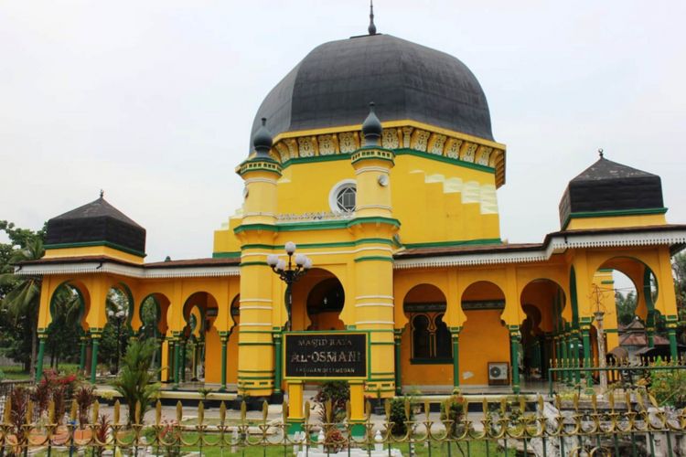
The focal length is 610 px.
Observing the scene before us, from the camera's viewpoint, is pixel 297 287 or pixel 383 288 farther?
pixel 297 287

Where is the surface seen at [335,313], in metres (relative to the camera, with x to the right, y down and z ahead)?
(-0.26, 2.83, 20.36)

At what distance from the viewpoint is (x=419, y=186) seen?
2031cm

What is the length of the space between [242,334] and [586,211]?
31.1ft

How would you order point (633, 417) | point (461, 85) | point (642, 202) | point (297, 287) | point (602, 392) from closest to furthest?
point (633, 417)
point (602, 392)
point (642, 202)
point (297, 287)
point (461, 85)

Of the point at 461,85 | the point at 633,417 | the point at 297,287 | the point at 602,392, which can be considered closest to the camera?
the point at 633,417

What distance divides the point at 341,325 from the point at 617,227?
9073mm

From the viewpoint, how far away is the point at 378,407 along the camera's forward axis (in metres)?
15.2

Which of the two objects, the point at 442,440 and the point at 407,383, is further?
the point at 407,383

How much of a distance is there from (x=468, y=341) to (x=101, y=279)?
38.5ft

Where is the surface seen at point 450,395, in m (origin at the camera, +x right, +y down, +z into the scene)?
(2.76, 4.28, 15.76)

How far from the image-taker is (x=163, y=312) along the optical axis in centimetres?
2314

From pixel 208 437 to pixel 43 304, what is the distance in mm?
9791

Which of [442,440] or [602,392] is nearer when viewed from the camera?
[442,440]

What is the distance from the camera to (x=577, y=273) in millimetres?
15414

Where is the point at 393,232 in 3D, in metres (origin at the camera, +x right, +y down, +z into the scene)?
(1.37, 0.11, 16.53)

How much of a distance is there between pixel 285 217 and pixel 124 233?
20.4ft

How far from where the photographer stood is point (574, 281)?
1616 cm

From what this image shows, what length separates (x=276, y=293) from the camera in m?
17.0

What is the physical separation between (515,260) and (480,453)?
701cm

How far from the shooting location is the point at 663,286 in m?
15.0

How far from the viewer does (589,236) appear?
48.7ft

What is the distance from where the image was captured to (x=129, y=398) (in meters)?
13.8
